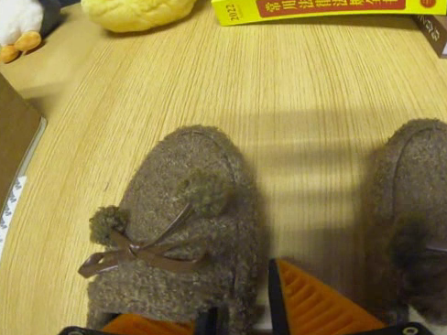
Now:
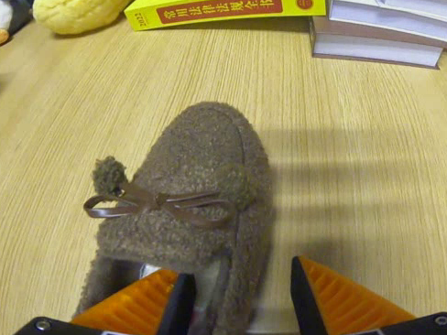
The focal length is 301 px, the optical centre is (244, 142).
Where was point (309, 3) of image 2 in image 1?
[432, 1]
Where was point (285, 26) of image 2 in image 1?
[396, 23]
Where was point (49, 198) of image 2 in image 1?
hidden
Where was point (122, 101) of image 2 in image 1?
[253, 112]
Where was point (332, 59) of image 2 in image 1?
out of view
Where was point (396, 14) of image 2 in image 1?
out of view
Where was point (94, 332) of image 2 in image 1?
on the gripper
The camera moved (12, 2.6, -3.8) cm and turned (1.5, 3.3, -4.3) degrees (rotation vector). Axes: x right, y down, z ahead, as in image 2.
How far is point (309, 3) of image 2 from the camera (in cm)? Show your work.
Same point in image 1: (432, 1)
Lens distortion: too large to triangulate
Estimated depth ≈ 29.3 cm
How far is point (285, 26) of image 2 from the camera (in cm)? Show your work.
Same point in image 1: (396, 23)
Lens distortion: too large to triangulate
Estimated depth ≈ 34.6 cm
